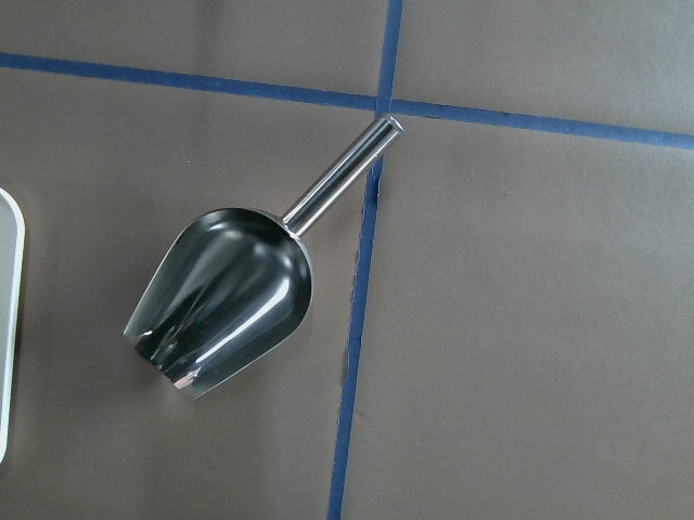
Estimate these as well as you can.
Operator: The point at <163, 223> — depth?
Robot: 36.1 centimeters.
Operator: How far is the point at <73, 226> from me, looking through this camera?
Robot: 35.9 centimeters.
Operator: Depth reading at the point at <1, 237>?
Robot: 35.3 centimeters.
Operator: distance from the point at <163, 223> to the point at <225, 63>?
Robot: 12.2 centimeters.
